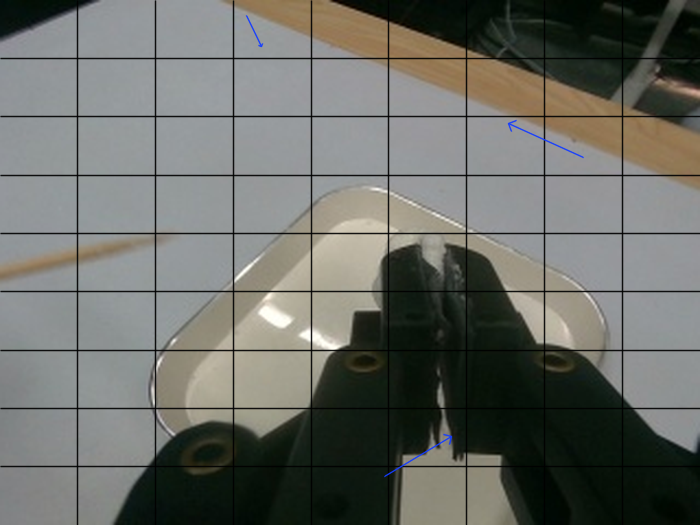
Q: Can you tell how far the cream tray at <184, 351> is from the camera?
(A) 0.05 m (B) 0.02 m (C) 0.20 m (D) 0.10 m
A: C
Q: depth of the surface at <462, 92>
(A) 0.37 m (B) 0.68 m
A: A
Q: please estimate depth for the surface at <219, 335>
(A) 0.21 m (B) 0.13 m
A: A
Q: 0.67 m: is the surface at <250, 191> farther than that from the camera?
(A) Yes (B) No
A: B
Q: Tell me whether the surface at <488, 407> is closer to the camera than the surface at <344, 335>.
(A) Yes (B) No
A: A
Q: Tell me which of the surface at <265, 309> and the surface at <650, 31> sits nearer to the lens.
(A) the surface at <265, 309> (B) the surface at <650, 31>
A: A
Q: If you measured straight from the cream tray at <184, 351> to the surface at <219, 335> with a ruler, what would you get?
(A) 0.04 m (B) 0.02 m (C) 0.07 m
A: B
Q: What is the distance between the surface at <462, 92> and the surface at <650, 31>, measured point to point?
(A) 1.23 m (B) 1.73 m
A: B
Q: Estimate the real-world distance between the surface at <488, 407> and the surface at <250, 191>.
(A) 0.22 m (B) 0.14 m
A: A
